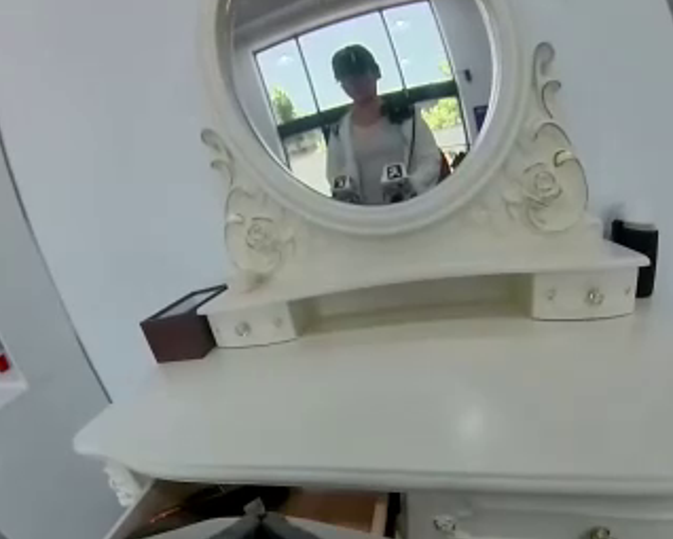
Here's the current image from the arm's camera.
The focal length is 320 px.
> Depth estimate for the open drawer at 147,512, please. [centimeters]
~28 centimeters
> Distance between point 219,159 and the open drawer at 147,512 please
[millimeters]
~608 millimeters
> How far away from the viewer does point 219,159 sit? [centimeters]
~60 centimeters
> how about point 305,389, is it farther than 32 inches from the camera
nope
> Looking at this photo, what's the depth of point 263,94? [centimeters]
~59 centimeters
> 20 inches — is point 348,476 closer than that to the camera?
yep
